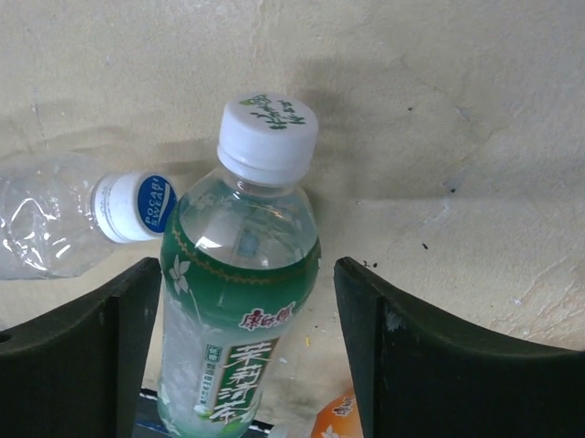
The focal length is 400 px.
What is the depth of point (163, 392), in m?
0.207
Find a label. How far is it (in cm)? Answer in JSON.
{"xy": [156, 199], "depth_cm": 16.6}
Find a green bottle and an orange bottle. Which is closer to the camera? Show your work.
Green bottle: at (239, 254), depth: about 13.1 cm
Orange bottle: at (345, 414), depth: about 22.0 cm
Comparison: 13.1 < 22.0
Closer: green bottle
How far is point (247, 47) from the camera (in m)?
0.145
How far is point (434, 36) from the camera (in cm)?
12.1
